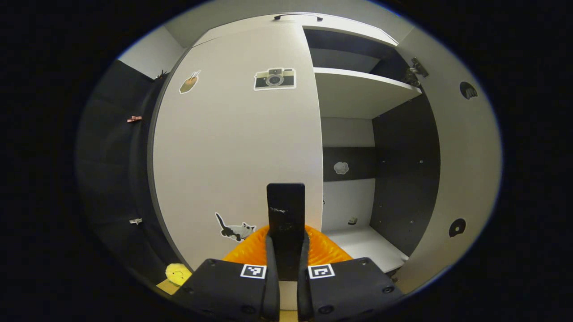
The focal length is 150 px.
I'm trying to figure out if the spot at pixel x=352, y=201 or the spot at pixel x=178, y=146 is closer to the camera. Which? Tell me briefly.
=> The spot at pixel x=178, y=146 is nearer.
How far does the camera sit from the spot at pixel x=364, y=212? Tell me briefly.
=> It's roughly 445mm from the lens.
how much behind the spot at pixel x=283, y=256 is the spot at pixel x=337, y=225
Tell me briefly.
=> Looks like 347mm.
I'd like to know the distance between the spot at pixel x=178, y=146 and the spot at pixel x=364, y=212. Tell me briefly.
=> Just about 575mm.
I need to know which is nearer the camera, the spot at pixel x=364, y=227 or the spot at pixel x=215, y=149. Tell me briefly.
=> That's the spot at pixel x=215, y=149.
